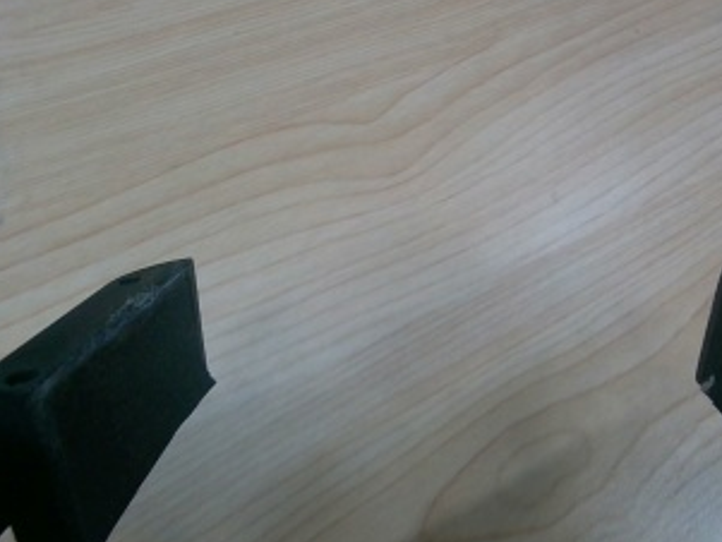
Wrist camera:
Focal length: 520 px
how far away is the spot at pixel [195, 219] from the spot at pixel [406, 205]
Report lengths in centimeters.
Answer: About 6 cm, straight-line.
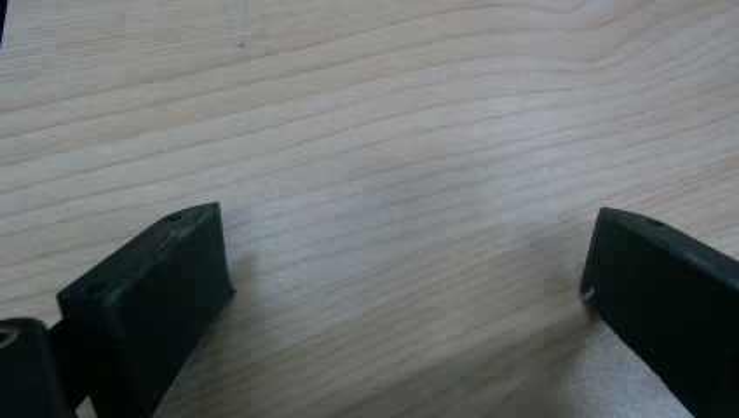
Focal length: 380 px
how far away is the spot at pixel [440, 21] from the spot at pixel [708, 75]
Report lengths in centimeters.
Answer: About 9 cm, straight-line.
